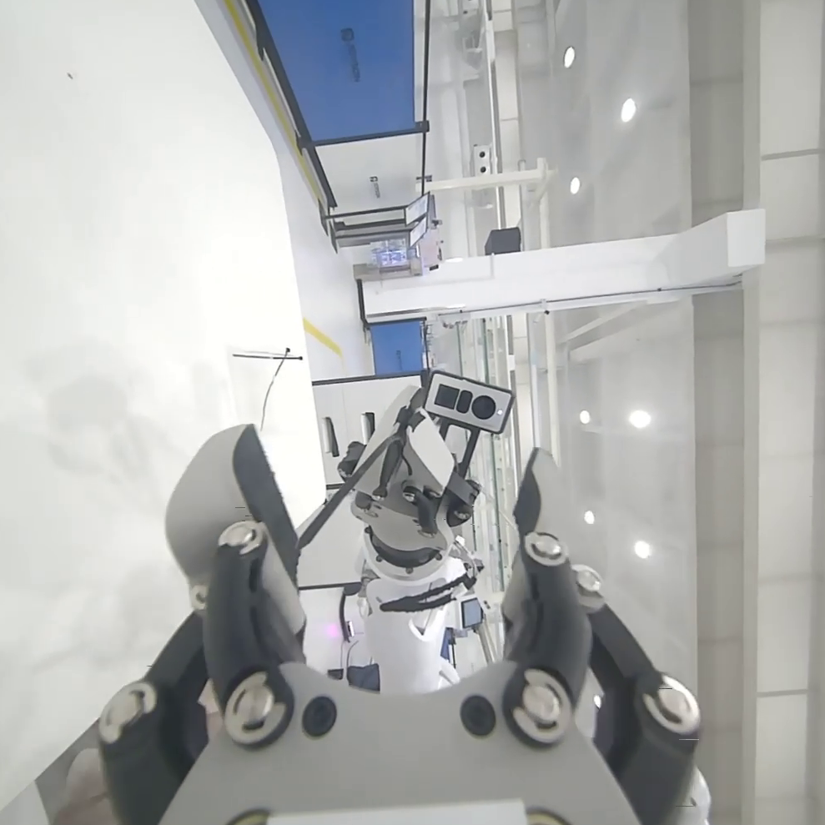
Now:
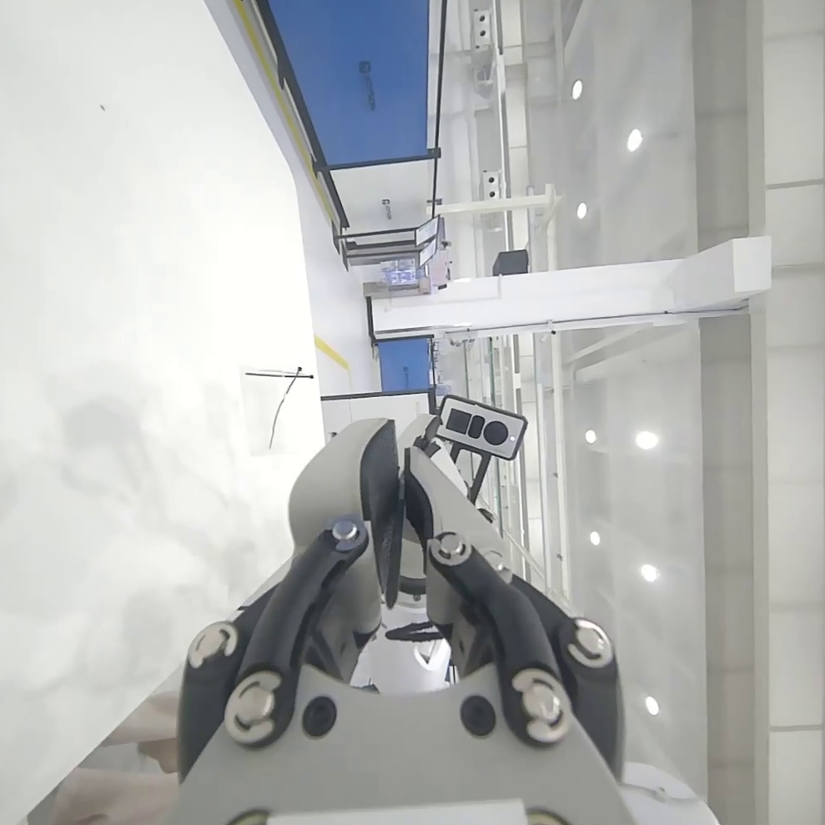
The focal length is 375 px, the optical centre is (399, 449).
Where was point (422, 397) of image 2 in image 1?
[415, 379]
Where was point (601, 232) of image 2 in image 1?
[595, 207]
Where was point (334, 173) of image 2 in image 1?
[319, 150]
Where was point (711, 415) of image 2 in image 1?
[703, 391]
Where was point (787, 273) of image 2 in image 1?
[780, 246]
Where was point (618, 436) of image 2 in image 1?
[612, 416]
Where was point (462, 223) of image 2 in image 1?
[453, 201]
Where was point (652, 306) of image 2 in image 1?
[646, 283]
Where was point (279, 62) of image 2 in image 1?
[258, 30]
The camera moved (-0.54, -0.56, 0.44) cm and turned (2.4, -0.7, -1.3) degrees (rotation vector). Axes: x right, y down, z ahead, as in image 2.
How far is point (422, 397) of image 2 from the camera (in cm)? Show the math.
Same point in image 1: (415, 379)
Lens distortion: small
Corrected for the turn = (415, 379) rotated by (-2.4, 0.7, 1.3) degrees = (421, 396)
Shift in x = 421 - 422 = -1 px, too small to triangulate
Estimated depth ≈ 118.7 cm
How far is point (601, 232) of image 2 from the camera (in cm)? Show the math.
Same point in image 1: (595, 207)
Lens distortion: small
Corrected for the turn = (595, 207) rotated by (-2.4, 0.7, 1.3) degrees = (601, 232)
Shift in x = 601 - 601 = 0 px, too small to triangulate
Estimated depth ≈ 403.6 cm
